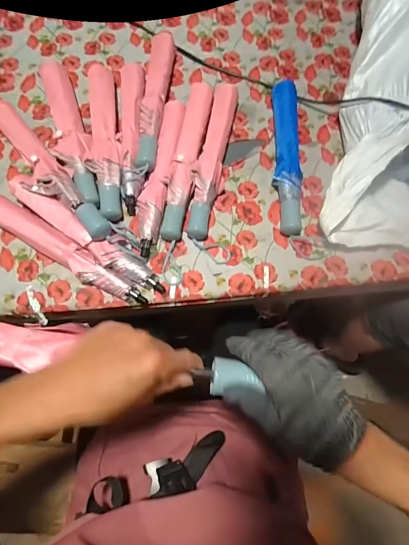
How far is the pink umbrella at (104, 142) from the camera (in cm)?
62.1
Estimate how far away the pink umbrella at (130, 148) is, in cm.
61.9
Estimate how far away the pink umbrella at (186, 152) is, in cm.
61.5
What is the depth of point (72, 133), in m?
0.599
